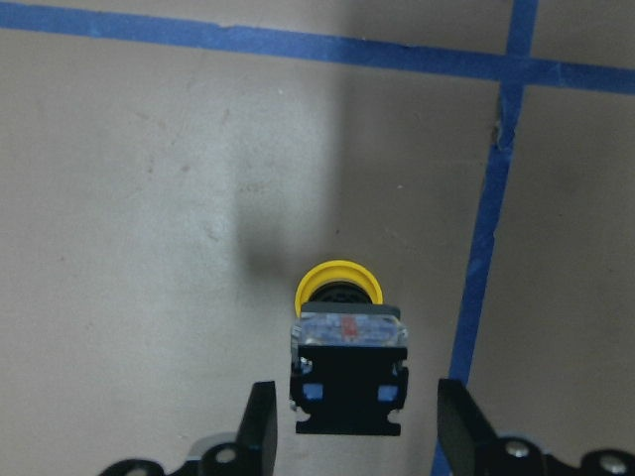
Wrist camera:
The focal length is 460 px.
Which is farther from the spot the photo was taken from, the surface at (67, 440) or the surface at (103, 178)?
the surface at (67, 440)
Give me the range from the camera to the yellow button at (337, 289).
0.186 metres
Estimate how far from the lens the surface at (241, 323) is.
0.212 metres
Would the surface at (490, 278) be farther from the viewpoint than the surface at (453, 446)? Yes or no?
yes
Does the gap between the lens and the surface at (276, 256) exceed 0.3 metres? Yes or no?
no
